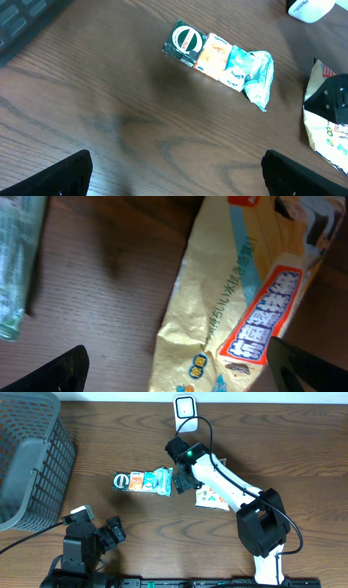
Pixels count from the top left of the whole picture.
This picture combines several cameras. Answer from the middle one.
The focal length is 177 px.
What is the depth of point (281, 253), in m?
0.101
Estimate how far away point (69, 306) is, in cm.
13.8
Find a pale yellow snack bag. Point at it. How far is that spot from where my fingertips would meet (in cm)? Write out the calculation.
Where the fingertips would meet: pixel (172, 358), depth ~ 9.5 cm
Pale yellow snack bag: pixel (239, 294), depth ~ 11.3 cm
Forward = object depth - fingertip depth = 11.3 - 9.5 = 1.8 cm
Right of the fingertips ~ 4.3 cm
Down from the fingertips ~ -3.4 cm
Total distance = sqrt(forward**2 + right**2 + down**2) = sqrt(1.8**2 + 4.3**2 + (-3.4)**2) = 5.8 cm
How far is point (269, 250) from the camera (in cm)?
10.1
